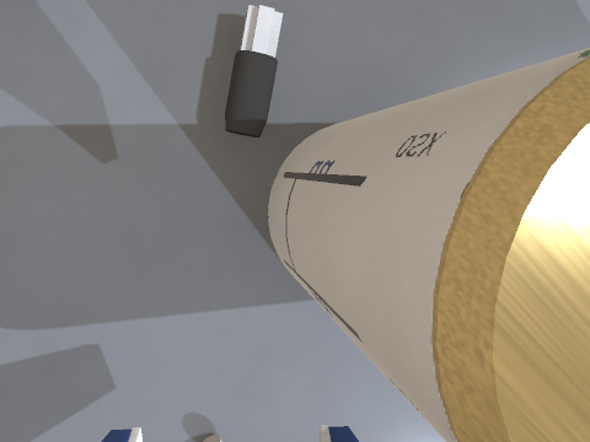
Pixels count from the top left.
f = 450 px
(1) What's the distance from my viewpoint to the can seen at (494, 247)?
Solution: 4.8 centimetres
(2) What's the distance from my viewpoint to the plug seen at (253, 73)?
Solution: 14.5 centimetres
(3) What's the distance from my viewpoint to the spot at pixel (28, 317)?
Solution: 15.1 centimetres
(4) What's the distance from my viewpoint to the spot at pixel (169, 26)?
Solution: 15.0 centimetres
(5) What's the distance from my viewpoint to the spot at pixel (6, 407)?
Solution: 15.3 centimetres
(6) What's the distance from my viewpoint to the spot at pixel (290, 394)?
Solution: 17.6 centimetres
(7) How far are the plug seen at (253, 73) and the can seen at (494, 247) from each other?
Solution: 11.5 centimetres
